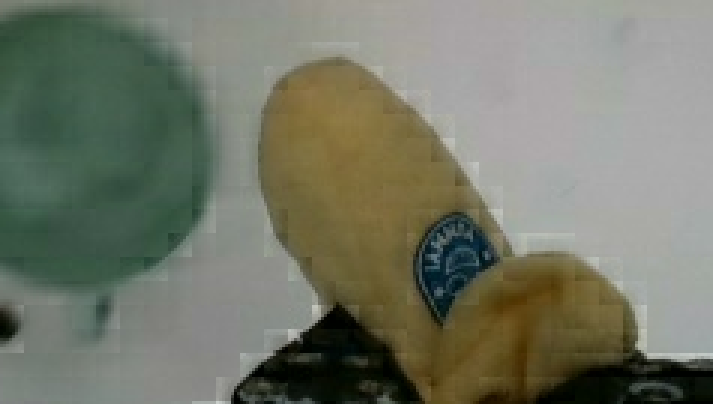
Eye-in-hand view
Q: Camera-wise, the spot at pixel 396,315 or the spot at pixel 642,375, which is closer? Answer in a sentence.
A: Looking at the spot at pixel 396,315 and the spot at pixel 642,375, the camera sits closer to the spot at pixel 642,375.
Q: From this vantage point, how far off is the spot at pixel 390,366? (Unit: m) Answer in a sentence.
A: In this image, the depth of the spot at pixel 390,366 is roughly 0.136 m.
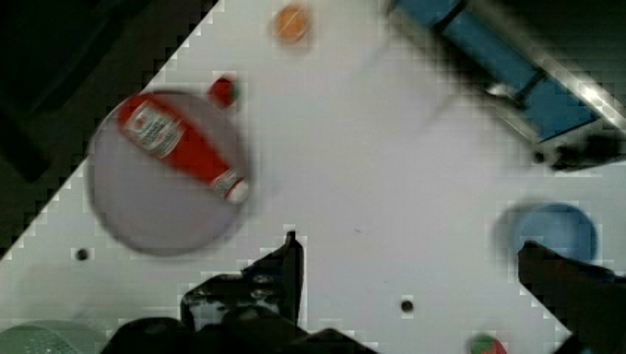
Q: Camera-wise, the spot at pixel 279,111 or the spot at pixel 597,295, which is closer? Answer in a sentence.
A: Looking at the spot at pixel 279,111 and the spot at pixel 597,295, the camera sits closer to the spot at pixel 597,295.
Q: From this vantage point, how far off is the spot at pixel 284,67? (Unit: m) Answer in a sentence.
A: In this image, the depth of the spot at pixel 284,67 is roughly 0.670 m.
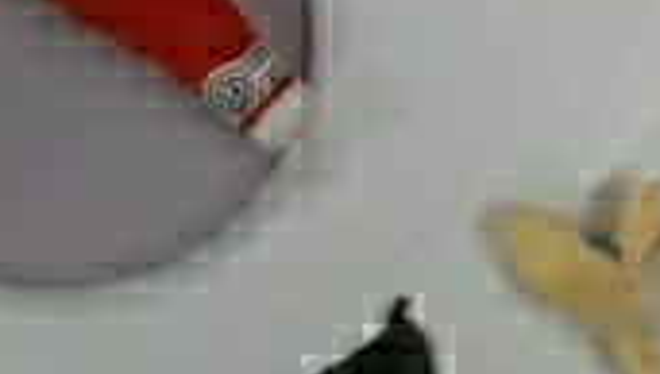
Q: From this vantage point, how far off is the spot at pixel 619,21? (Unit: m) Answer in a sentence.
A: In this image, the depth of the spot at pixel 619,21 is roughly 0.584 m.
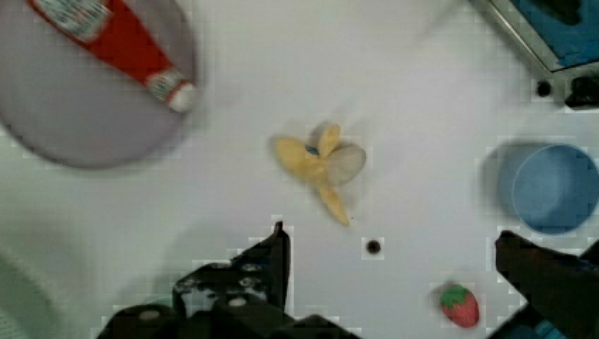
Q: From this vantage point, how far off is the spot at pixel 184,86? (Unit: m) Answer in a sentence.
A: In this image, the depth of the spot at pixel 184,86 is roughly 0.489 m.
